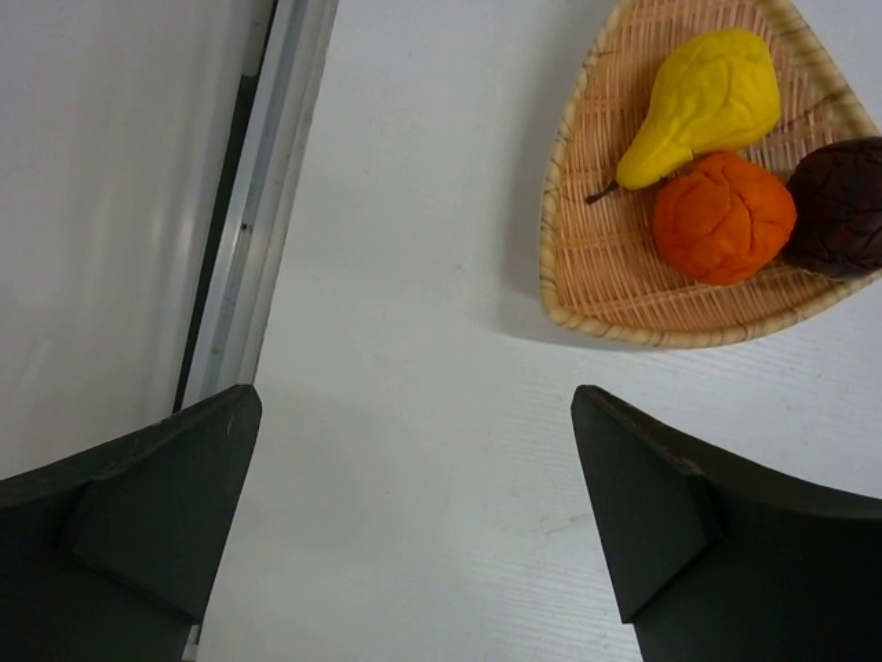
1. With 110 millimeters more along my pointing direction, would I still be short of the dark maroon apple?
yes
2. Distance the end effector must still advance to draw even with the yellow pear? Reply in plain English.
The axial distance from the jaws to the yellow pear is 179 millimeters.
3. To get my fingers lined up with the metal rail, which way and how far do I move sideways? Reply in plain English.
The horizontal offset in the image from the tool tip to the metal rail is 102 millimeters to the left.
4. Say whether the arm needs to shift left or right to align with the yellow pear. Reply in plain English.
To line up with the yellow pear, the gripper must shift right.
5. would 80 millimeters of forward travel leave the gripper short of the metal rail
yes
6. Looking at the image, how far left or right of the fingertips is the dark maroon apple? Reply in plain English.
Taken left-right from the claw, the dark maroon apple is located 207 millimeters to the right.
